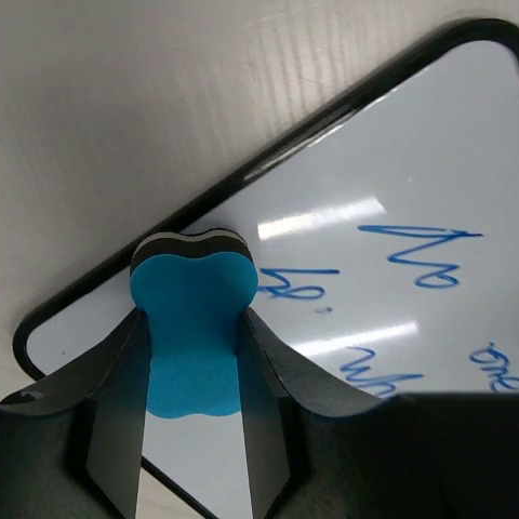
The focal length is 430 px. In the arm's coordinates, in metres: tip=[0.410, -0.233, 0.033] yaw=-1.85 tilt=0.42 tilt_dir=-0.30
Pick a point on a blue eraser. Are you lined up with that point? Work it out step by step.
Blue eraser: pixel (194, 283)
Where the gripper would land: (194, 315)
Gap right in the image ≈ 0.000 m
Gap up in the image ≈ 0.019 m
Image right, in the arm's axes = (cos(yaw), sin(yaw)) = (cos(-1.85), sin(-1.85)) = (-0.276, -0.961)
Image up, in the arm's axes = (-sin(yaw), cos(yaw)) = (0.961, -0.276)
Move = gap right * image right + gap up * image up = 0.000 * (-0.276, -0.961) + 0.019 * (0.961, -0.276) = (0.018, -0.005) m
New position = tip + move = (0.410, -0.233) + (0.018, -0.005) = (0.428, -0.238) m
Length of the move = sqrt(0.018^2 + (-0.005)^2) = 0.019 m
Lined up (within 0.02 m)? 0.019 < 0.02, so yes
